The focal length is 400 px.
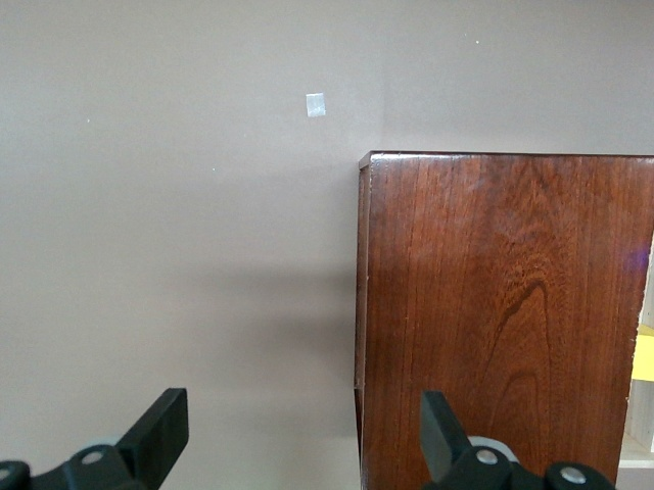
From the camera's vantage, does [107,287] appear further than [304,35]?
Yes

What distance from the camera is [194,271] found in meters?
0.573

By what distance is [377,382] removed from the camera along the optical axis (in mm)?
376

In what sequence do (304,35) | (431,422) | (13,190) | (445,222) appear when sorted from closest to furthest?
(431,422)
(445,222)
(304,35)
(13,190)

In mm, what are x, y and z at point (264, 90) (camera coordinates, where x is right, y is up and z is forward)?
(-89, 214, 531)

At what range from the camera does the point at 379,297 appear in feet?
1.190

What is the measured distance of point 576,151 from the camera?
54.2 centimetres

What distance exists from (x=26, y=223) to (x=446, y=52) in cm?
63.2

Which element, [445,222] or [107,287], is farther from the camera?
[107,287]

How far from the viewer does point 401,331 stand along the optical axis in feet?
1.206

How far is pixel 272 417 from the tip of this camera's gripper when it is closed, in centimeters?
49.2

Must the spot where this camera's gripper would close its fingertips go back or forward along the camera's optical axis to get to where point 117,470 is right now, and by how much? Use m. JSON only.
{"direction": "back", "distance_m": 0.063}

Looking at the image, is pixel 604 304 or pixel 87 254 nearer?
pixel 604 304

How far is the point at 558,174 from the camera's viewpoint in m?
0.343

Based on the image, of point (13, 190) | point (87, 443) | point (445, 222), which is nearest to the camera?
point (445, 222)

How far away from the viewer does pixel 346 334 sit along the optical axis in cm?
58.6

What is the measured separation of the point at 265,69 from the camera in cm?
52.6

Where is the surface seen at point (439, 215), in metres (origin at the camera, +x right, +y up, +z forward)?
(0.097, 0.030, 0.349)

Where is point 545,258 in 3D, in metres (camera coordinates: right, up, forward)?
(0.194, -0.008, 0.355)

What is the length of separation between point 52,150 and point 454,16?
22.62 inches

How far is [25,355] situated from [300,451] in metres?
0.447

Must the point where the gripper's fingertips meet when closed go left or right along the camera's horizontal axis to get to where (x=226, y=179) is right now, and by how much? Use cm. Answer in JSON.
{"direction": "left", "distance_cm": 13.4}

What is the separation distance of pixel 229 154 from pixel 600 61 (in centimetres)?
51.2

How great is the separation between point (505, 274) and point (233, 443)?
0.493 meters

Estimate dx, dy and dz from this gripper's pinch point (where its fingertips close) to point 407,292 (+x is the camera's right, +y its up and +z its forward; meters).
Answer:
(0.081, 0.023, 0.197)

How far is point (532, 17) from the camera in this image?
0.513 meters

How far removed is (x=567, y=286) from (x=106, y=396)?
2.113 ft
